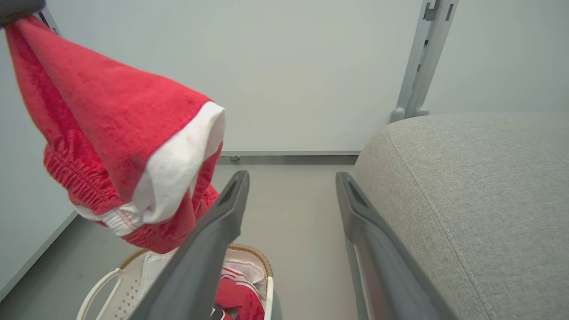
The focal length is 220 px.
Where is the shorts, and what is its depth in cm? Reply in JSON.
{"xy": [110, 116], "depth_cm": 10.8}
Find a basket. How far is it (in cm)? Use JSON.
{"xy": [253, 260], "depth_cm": 41.5}
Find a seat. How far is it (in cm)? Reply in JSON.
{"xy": [466, 186], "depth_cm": 24.9}
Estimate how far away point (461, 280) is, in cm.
19.4
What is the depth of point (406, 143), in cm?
34.3
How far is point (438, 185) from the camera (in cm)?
26.6
